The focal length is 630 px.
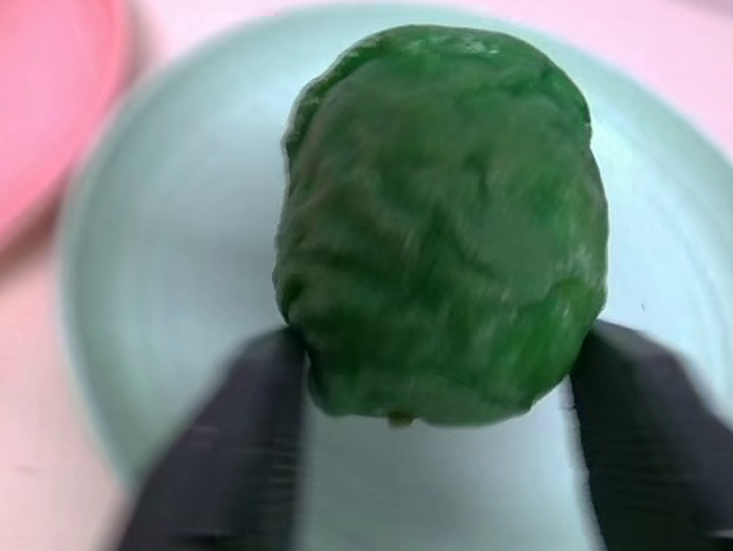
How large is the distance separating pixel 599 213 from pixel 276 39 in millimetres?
149

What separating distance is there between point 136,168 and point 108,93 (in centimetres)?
3.1

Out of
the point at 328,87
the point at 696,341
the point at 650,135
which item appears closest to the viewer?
the point at 328,87

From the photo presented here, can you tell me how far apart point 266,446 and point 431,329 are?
2.5 centimetres

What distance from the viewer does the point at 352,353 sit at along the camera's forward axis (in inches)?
3.39

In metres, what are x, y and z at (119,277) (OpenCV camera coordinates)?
(-0.058, 0.001, 0.149)

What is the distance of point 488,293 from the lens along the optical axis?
7.9 cm

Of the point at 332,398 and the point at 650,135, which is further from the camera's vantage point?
the point at 650,135

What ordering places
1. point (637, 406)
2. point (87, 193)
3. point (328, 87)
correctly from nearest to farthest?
point (637, 406), point (328, 87), point (87, 193)

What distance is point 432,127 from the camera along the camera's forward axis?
0.085m

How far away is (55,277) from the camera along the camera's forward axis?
16.1 cm

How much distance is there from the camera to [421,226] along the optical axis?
0.265 ft

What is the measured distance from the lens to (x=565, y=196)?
84mm

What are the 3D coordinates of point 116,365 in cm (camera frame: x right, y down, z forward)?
(-5.6, 2.0, 14.0)

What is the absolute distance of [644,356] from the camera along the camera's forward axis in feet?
0.258

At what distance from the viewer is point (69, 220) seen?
0.147m

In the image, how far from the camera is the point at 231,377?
0.081 metres

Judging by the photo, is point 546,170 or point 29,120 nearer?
point 546,170

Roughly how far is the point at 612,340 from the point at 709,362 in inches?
4.60

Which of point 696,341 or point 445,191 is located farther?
point 696,341

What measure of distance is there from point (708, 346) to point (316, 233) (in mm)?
144

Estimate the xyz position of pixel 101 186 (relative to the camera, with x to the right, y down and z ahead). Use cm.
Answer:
(-6.4, -2.2, 15.5)

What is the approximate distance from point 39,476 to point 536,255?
0.116 meters
